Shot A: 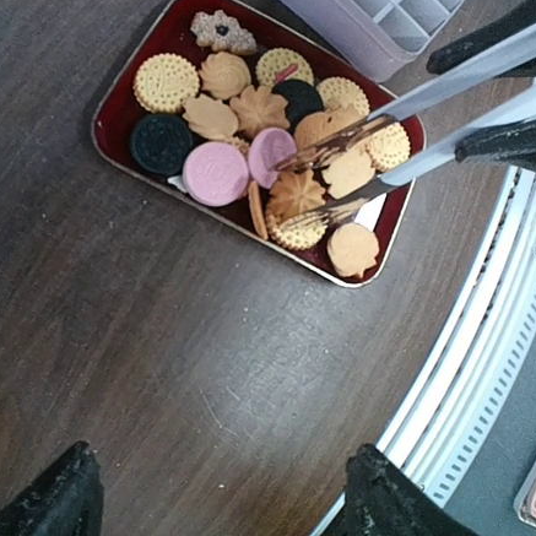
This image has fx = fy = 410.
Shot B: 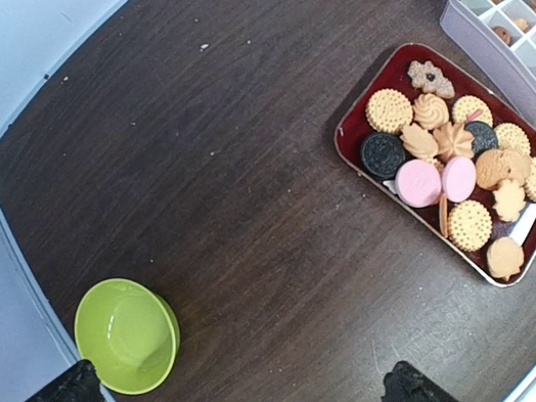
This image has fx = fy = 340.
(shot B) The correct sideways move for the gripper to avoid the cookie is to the left.
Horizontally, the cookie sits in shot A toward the left.
